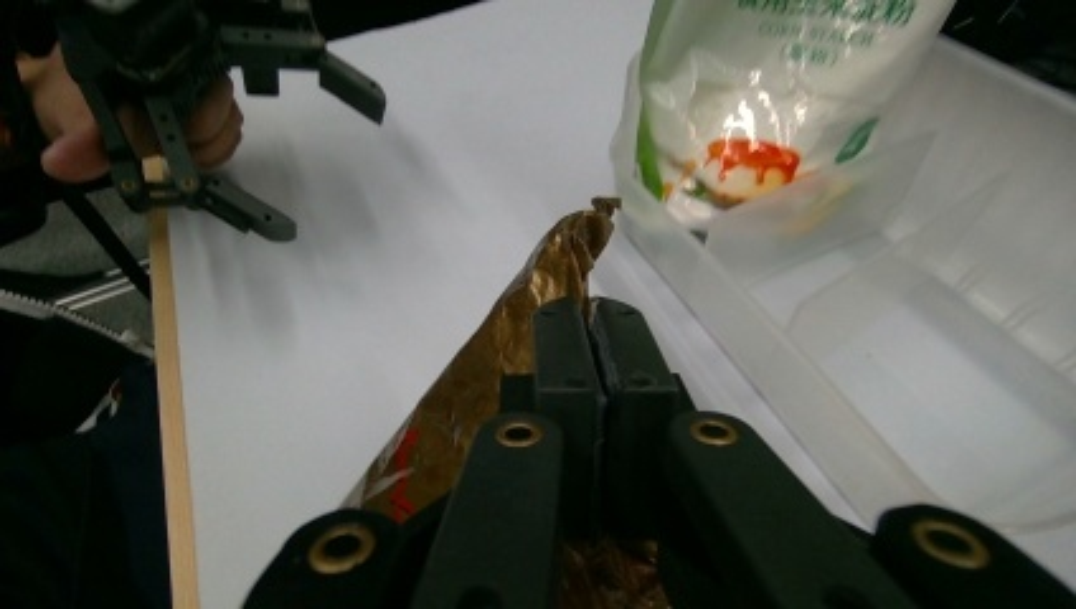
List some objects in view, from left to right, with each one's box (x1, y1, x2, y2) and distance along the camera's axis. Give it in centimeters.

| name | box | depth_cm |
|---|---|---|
| clear plastic bin | [612, 41, 1076, 533] | 26.6 |
| white green food pouch | [637, 0, 954, 226] | 24.7 |

